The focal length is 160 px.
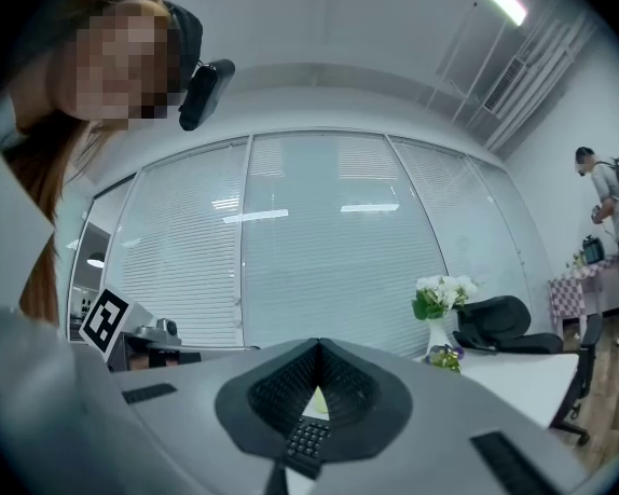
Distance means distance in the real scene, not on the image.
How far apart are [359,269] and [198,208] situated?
2.941 feet

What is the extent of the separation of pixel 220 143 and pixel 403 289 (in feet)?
4.856

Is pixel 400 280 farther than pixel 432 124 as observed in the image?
No

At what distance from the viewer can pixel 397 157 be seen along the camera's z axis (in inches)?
40.44

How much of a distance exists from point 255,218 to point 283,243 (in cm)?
19.9

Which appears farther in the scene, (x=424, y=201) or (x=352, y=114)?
(x=352, y=114)

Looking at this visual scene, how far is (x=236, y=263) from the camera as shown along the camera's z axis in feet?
2.261

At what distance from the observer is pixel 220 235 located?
2.426 ft

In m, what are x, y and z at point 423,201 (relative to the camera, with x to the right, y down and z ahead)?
(0.714, -0.303, 0.882)

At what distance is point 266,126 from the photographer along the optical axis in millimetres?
1073

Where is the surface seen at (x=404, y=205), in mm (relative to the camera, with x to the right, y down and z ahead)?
(557, -254, 858)

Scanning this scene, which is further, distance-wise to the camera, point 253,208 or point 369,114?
point 369,114

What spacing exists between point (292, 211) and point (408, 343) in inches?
32.82

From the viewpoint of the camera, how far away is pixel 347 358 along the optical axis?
7.4 cm

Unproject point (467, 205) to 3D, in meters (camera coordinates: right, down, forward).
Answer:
(1.185, -0.339, 0.910)

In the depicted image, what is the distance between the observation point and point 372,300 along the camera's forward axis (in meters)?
0.663

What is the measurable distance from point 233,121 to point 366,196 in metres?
1.242

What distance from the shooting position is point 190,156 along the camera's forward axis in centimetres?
98.3

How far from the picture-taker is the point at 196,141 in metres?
1.021

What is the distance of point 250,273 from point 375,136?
1346 mm

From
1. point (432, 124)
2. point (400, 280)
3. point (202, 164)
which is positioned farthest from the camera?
point (432, 124)

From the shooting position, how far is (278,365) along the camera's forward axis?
70mm

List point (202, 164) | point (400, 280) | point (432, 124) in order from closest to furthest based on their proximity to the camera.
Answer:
point (400, 280), point (202, 164), point (432, 124)
